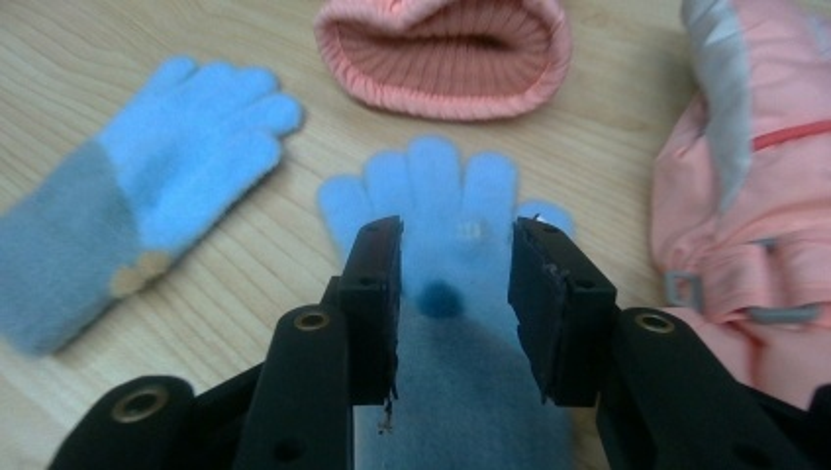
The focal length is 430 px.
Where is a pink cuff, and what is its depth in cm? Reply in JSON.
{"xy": [439, 59], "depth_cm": 16.8}
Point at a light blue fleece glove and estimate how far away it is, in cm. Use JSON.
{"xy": [134, 196], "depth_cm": 15.4}
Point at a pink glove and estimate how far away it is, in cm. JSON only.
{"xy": [743, 167], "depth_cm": 11.8}
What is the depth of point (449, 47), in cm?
16.6
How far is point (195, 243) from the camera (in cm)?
15.8
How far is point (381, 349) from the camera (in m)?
0.076
